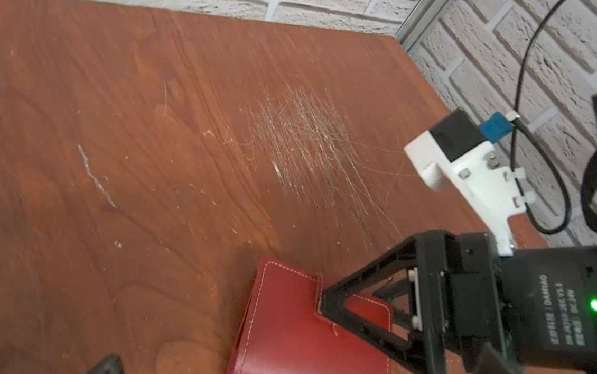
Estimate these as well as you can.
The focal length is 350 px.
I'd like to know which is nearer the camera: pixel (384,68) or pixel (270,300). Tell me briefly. For pixel (384,68) versus pixel (270,300), closer to the camera is pixel (270,300).
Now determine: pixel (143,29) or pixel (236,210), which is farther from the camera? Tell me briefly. For pixel (143,29) versus pixel (236,210), the deeper object is pixel (143,29).
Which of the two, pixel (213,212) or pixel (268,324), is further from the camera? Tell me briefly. Between pixel (213,212) and pixel (268,324), the object deeper in the scene is pixel (213,212).
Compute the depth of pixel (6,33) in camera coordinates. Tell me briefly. Pixel (6,33) lies at roughly 27.2 cm from the camera.
